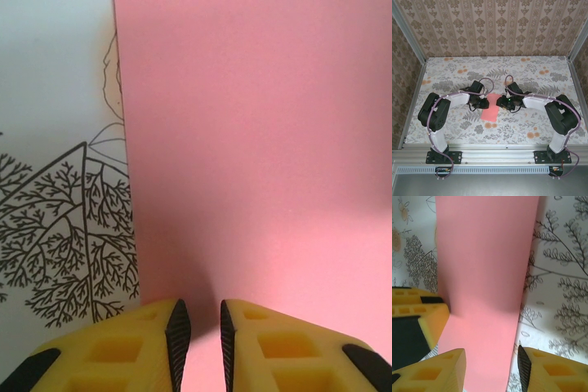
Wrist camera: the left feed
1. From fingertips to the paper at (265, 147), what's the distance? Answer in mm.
52 millimeters
